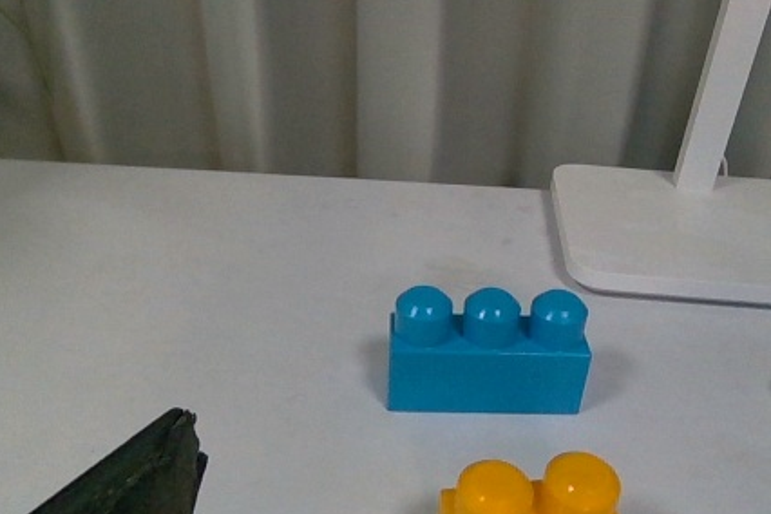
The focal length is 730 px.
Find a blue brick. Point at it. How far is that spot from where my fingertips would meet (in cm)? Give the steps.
Where the fingertips would meet: at (496, 434), depth ≈ 10.2 cm
Blue brick: at (487, 353), depth ≈ 33.8 cm
Ahead = object depth - fingertip depth = 33.8 - 10.2 = 23.6 cm
Right of the fingertips ≈ 2.0 cm
Down from the fingertips ≈ 0.5 cm
Straight-line distance = sqrt(ahead^2 + right^2 + down^2) = sqrt(23.6^2 + 2.0^2 + 0.5^2) = 23.7 cm
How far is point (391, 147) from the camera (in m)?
0.629
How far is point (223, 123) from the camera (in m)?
0.617
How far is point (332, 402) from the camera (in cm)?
36.1
